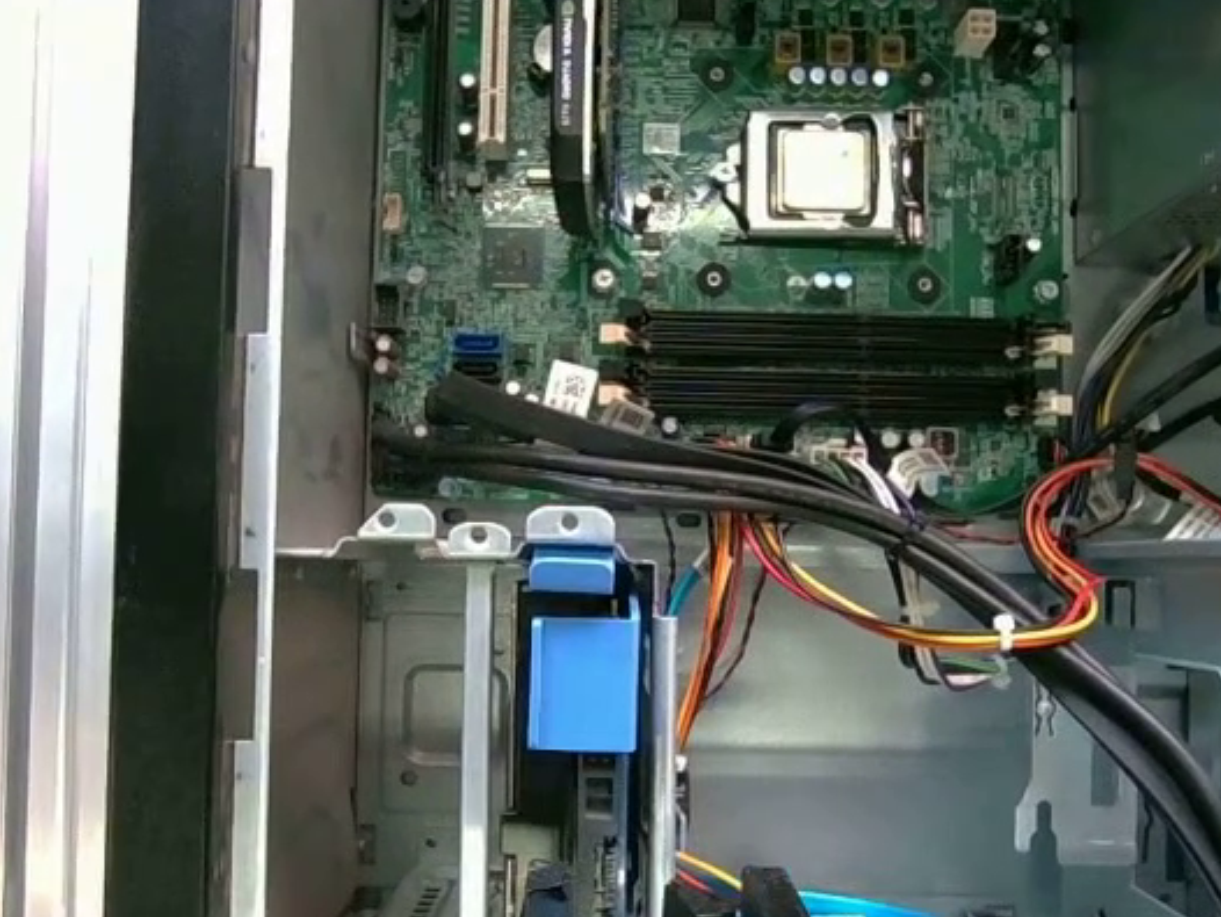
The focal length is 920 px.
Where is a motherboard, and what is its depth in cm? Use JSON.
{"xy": [695, 203], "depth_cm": 33.1}
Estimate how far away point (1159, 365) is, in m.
0.333
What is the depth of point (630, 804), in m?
0.189
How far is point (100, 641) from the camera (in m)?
0.335
